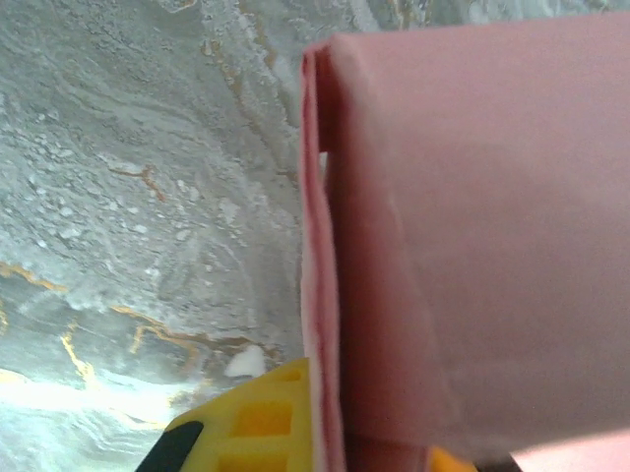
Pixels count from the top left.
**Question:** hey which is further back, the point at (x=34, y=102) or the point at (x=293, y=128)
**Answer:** The point at (x=293, y=128)

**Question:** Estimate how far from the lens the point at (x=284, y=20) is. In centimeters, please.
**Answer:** 15.7cm

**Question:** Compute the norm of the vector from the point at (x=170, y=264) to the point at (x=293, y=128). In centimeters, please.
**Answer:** 7.7cm

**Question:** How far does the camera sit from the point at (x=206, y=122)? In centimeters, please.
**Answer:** 15.0cm

